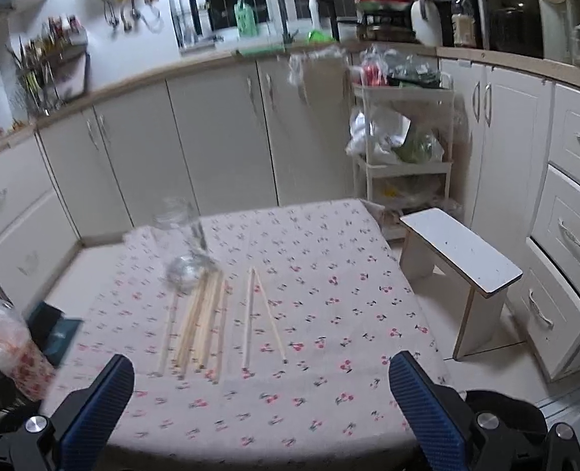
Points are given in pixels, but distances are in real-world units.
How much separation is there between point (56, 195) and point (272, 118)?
46.46 inches

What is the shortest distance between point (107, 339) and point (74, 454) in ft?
1.37

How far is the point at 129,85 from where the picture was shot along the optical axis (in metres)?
1.11

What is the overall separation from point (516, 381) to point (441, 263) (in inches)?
16.92

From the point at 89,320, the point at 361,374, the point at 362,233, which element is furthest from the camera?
the point at 362,233

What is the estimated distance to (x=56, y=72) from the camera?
4.384 ft

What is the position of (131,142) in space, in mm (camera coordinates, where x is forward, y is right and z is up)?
(1248, -703, 441)

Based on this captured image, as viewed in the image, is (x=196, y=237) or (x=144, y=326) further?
(x=196, y=237)

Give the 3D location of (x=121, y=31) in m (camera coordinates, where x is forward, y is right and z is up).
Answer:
(1.379, -0.950, 1.261)

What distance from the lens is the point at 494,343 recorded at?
784 millimetres

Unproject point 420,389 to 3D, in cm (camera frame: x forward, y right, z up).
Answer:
(8.5, 4.2, -4.7)

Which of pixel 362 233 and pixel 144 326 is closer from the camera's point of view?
pixel 144 326

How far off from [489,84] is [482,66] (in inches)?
2.90

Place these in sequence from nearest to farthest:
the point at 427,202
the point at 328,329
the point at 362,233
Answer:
the point at 328,329, the point at 362,233, the point at 427,202

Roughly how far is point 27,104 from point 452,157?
2.39 m

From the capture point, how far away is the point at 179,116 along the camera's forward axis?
1210mm

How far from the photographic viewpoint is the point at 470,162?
3.376 ft

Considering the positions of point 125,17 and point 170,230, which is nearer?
point 170,230

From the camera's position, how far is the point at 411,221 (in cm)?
90.8

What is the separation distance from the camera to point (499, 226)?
2.927 feet

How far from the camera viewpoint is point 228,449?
0.25 m

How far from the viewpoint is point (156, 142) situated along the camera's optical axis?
1.26 meters

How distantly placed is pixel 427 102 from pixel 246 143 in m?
0.75
